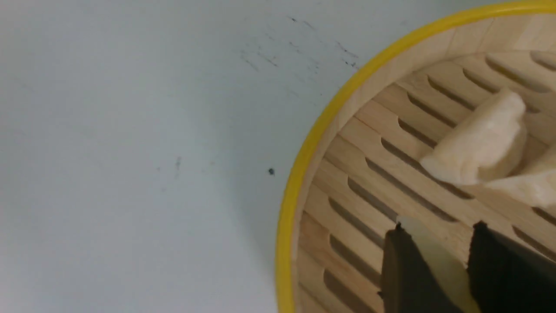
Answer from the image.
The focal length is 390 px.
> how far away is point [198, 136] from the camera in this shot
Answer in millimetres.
231 millimetres.
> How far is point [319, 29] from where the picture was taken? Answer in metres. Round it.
0.24 metres.
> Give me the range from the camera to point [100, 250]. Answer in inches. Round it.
9 inches.
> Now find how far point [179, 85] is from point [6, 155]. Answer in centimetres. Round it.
12 centimetres.
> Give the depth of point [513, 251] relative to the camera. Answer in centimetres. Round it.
10 centimetres.
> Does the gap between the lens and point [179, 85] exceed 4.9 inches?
Yes.
